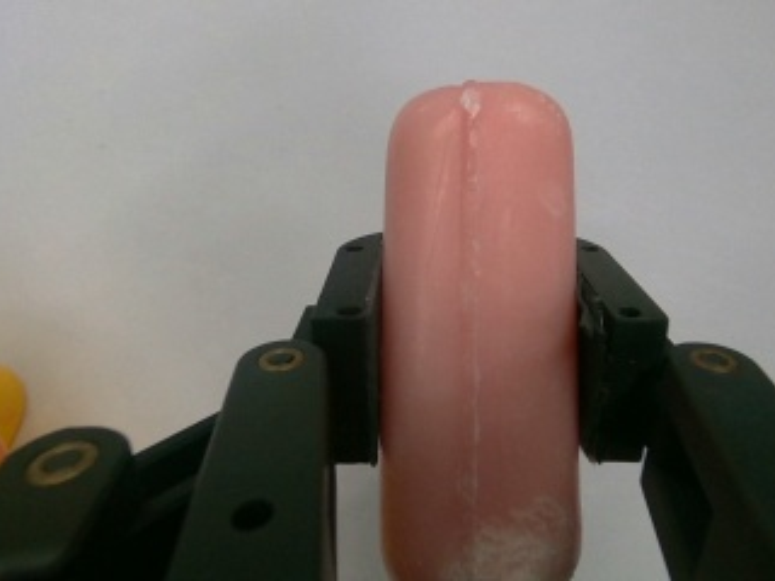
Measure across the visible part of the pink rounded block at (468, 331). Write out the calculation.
True size ≈ 3.2 cm
Edges: (383, 331), (575, 331)
Size in pixels = 575 − 383 = 192 px
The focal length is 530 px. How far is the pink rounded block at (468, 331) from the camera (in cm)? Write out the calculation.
Depth = focal length × true size / size in pixels = 530 × 3.2 / 192 = 8.8 cm
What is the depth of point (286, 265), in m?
0.19
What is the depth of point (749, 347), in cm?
19.6
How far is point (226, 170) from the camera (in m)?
0.19
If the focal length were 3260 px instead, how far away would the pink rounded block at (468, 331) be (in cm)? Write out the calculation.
Depth = focal length × true size / size in pixels = 3260 × 3.2 / 192 = 54.3 cm
